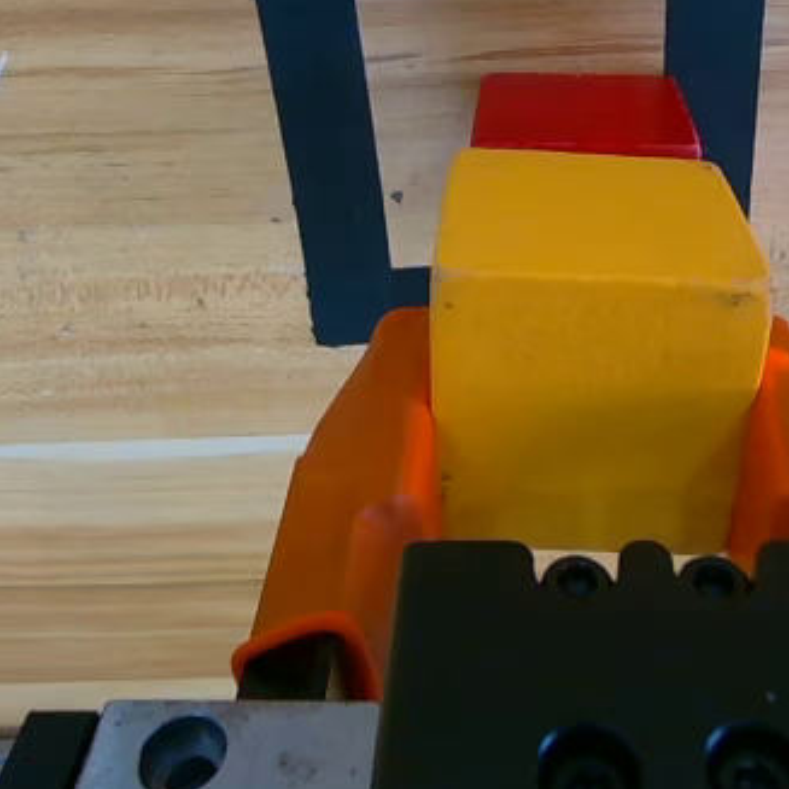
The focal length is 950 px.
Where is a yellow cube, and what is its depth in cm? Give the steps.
Position in the image: (599, 281)
Opposite edges: (432, 342), (760, 362)
Apparent span = √((760 - 432)² + (362 - 342)²) = 329 px
True span ≈ 4.0 cm
Distance = focal length × true span / apparent span = 950 × 4.0 / 329 = 11.6 cm
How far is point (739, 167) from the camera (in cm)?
20.6
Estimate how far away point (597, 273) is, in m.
0.111
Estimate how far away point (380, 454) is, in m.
0.107
